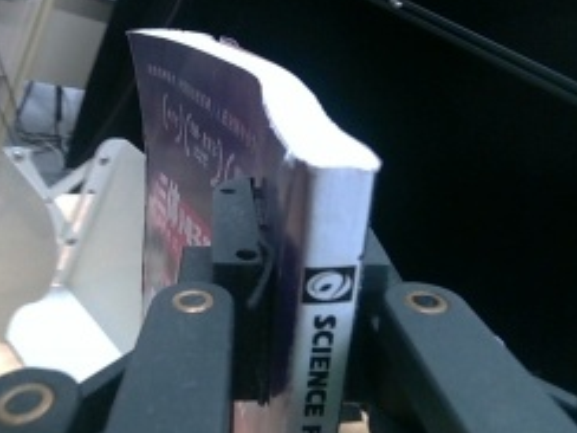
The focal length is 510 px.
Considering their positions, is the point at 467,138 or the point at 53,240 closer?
the point at 53,240

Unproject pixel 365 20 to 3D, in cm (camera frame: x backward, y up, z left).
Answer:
(-130.3, 49.7, -19.1)

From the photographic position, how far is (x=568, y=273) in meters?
1.156

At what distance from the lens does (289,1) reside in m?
1.434

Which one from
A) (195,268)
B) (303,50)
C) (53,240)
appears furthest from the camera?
(303,50)

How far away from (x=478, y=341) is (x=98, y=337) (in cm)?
45.0

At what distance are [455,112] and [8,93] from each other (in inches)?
55.19

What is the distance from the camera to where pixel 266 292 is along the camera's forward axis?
78 millimetres

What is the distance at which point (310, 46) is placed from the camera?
140.2 centimetres

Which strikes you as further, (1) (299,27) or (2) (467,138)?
(1) (299,27)

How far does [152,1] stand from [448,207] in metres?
1.066

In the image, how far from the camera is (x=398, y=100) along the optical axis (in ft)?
4.189

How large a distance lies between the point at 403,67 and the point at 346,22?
201mm

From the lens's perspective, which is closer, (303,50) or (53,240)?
(53,240)

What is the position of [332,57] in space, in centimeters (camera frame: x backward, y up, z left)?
(-136.4, 42.1, -11.3)

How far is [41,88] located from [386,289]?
7.974ft

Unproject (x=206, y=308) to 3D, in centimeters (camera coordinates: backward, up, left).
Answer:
(-7.0, -1.3, 1.1)

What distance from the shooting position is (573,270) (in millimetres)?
1150

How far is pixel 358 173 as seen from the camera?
6.5 centimetres

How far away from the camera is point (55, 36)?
1.631 m

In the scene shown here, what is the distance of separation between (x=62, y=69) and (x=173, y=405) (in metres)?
1.938

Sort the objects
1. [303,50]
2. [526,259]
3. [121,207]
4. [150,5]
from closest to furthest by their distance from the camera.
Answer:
[121,207]
[526,259]
[303,50]
[150,5]

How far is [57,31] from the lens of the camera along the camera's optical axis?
162.3cm
